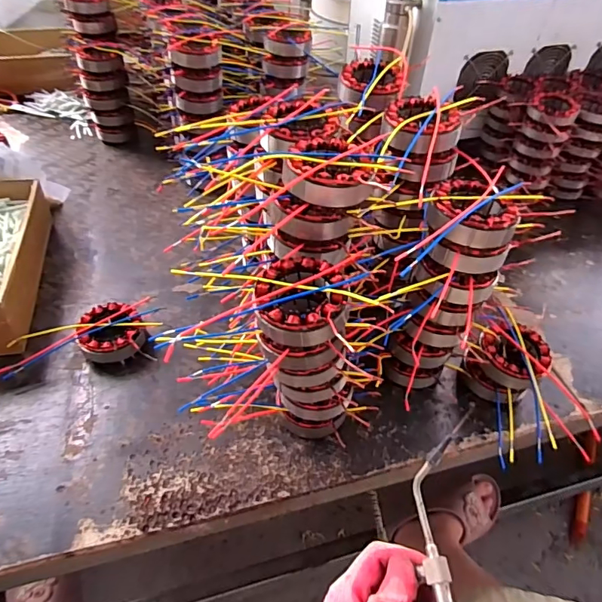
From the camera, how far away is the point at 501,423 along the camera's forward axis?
0.551 metres

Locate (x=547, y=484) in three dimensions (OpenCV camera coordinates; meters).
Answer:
(0.518, 0.386, 0.951)

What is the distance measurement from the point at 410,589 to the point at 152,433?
1.159 feet

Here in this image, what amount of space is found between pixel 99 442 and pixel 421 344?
40.2 centimetres

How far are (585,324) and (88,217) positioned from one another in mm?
861

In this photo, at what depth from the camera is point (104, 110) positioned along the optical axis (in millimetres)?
963

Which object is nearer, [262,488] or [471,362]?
[262,488]

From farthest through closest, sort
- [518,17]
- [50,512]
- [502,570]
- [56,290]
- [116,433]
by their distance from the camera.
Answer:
1. [502,570]
2. [518,17]
3. [56,290]
4. [116,433]
5. [50,512]

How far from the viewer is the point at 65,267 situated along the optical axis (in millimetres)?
727

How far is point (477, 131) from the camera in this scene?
0.973 meters

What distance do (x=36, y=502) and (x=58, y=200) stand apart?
568 mm

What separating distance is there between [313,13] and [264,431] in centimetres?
122.7

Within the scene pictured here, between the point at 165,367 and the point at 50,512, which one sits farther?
the point at 165,367

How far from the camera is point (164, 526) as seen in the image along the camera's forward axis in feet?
1.553

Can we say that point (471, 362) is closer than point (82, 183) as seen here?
Yes

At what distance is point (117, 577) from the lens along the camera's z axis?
87.1 centimetres

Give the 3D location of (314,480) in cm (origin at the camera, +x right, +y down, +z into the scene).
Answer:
(1.5, 20.3, 51.3)

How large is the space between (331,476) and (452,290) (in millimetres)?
251

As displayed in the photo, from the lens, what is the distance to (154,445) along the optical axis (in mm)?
533

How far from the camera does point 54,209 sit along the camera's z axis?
82.9 centimetres

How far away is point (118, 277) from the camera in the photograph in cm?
72.3

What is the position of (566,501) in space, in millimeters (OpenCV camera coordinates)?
(612, 461, 1040)

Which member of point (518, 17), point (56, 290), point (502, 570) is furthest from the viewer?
point (502, 570)
